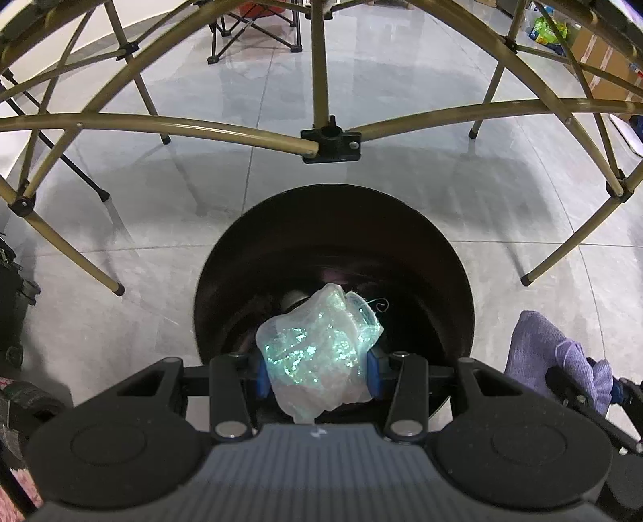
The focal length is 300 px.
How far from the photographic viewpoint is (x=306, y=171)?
618mm

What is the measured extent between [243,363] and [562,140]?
3.859 ft

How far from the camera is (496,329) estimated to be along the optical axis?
475mm

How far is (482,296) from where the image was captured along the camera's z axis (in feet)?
1.642

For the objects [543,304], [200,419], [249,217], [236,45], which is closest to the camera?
[249,217]

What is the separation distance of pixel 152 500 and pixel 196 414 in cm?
46.8

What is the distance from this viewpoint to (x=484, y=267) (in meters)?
0.525

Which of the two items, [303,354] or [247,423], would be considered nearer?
[247,423]

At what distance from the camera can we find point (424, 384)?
0.080 m

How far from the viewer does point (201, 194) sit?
1.957 feet

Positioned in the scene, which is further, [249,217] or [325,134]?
[249,217]

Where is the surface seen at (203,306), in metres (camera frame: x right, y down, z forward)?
(-0.091, 0.029, 0.221)

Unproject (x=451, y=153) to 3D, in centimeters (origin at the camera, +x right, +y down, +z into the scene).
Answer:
(32.2, -28.3, 64.9)

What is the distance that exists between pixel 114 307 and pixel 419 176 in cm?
69.9

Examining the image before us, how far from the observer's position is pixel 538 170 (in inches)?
25.40

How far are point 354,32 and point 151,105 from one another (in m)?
0.904

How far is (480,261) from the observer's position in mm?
530

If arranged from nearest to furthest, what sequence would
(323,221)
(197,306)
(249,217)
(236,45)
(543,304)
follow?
1. (197,306)
2. (249,217)
3. (323,221)
4. (543,304)
5. (236,45)

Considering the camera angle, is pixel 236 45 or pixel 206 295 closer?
pixel 206 295

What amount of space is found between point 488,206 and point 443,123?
469 mm

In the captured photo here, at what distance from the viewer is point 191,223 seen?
566 mm

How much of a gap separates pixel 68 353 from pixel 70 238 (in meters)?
0.298

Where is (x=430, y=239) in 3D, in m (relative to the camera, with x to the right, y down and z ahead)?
(0.095, -0.025, 0.247)
